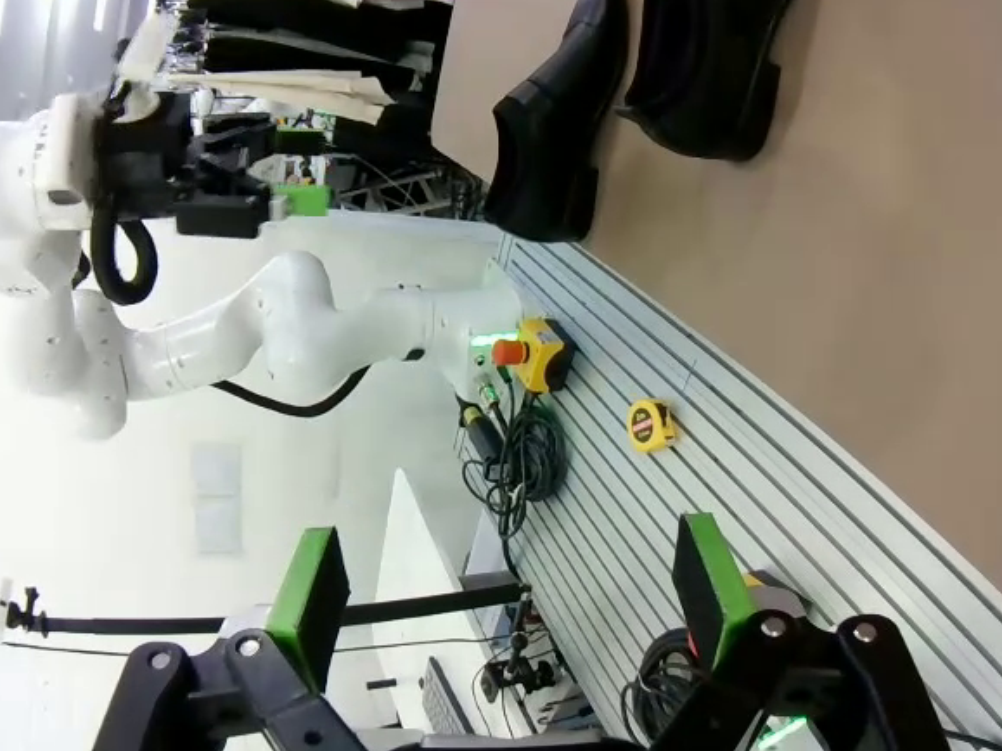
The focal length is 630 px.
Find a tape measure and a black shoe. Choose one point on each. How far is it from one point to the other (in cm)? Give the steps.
Tape measure: pixel (655, 435), depth: about 67.3 cm
Black shoe: pixel (542, 194), depth: about 54.7 cm
Gap across the image: about 26.7 cm
Depth gap = 67.3 - 54.7 = 12.6 cm
Distance = sqrt(gap across the image^2 + depth gap^2) = sqrt(26.7^2 + 12.6^2) = 29.5 cm
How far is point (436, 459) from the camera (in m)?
2.41
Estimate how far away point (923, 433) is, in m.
0.28
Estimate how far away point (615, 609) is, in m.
0.77
